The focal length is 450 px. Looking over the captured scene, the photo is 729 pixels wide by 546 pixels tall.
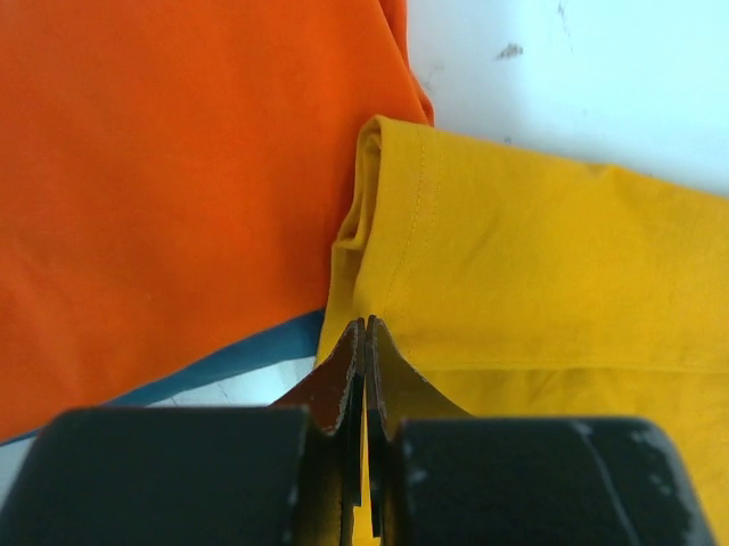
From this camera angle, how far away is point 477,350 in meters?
0.179

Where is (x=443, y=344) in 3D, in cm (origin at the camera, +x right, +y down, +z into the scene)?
(2.8, 2.7, 17.5)

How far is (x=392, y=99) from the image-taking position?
15.1 centimetres

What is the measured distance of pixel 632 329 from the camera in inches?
7.52

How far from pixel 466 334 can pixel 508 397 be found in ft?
0.173

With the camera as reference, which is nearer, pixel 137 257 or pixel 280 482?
pixel 280 482

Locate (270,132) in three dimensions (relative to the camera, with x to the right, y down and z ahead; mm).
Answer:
(-32, -45, 141)

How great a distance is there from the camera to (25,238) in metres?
0.142

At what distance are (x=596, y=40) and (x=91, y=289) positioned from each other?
22.3cm

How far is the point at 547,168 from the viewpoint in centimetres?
16.6

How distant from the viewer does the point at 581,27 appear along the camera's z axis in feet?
0.626

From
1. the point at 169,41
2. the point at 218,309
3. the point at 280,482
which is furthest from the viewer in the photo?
the point at 218,309

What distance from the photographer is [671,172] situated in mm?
198

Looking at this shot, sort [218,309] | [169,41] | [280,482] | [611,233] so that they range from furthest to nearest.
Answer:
1. [611,233]
2. [218,309]
3. [169,41]
4. [280,482]

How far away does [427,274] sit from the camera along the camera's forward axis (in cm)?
16.1

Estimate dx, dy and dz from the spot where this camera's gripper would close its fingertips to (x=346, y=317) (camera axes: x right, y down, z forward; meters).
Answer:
(-0.007, -0.003, 0.016)

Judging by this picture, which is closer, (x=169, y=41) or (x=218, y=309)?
(x=169, y=41)

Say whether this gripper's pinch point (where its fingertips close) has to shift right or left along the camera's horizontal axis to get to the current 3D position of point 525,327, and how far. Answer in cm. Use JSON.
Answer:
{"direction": "right", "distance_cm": 6.4}

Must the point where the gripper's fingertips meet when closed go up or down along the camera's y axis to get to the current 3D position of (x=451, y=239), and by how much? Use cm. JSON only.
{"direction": "up", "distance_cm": 3.1}

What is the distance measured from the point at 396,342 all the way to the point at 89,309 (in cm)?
10.8

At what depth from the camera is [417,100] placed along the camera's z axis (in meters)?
0.155

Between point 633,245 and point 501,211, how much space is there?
6.6cm

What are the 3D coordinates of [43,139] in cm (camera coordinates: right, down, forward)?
(-10.0, -4.1, 13.5)

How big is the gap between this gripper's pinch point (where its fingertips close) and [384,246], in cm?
2.9

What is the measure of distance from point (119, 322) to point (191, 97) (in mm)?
78

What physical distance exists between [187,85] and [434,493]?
0.140 m
